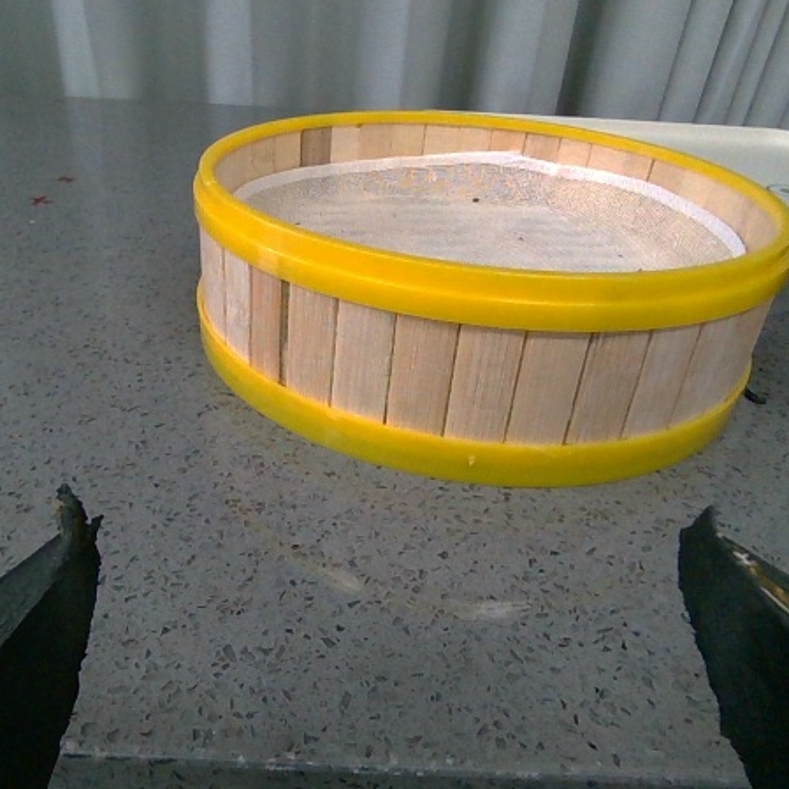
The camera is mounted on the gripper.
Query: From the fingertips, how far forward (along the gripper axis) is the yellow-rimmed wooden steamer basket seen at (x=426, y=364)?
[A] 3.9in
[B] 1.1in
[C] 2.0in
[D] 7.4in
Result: [A] 3.9in
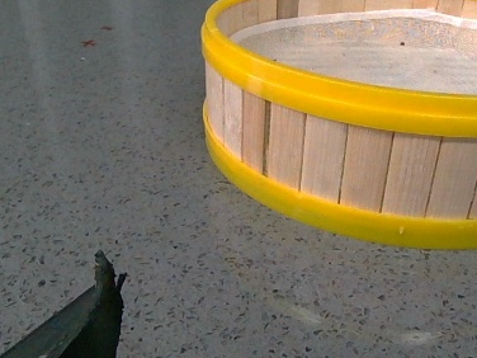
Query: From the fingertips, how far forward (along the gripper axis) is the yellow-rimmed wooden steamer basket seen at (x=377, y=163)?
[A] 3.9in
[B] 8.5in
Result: [A] 3.9in
